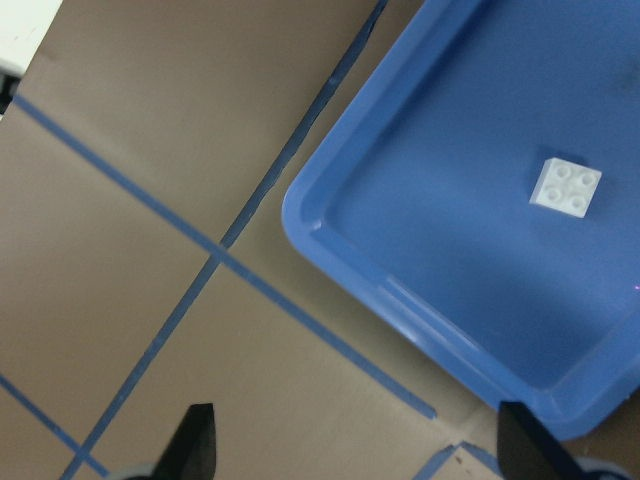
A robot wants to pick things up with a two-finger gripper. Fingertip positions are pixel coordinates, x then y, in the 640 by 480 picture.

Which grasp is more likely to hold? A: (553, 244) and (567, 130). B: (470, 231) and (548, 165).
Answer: A

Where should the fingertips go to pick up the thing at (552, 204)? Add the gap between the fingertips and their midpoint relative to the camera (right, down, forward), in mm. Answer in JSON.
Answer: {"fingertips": [[521, 175], [601, 200]], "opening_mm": 55, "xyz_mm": [165, -38, 321]}

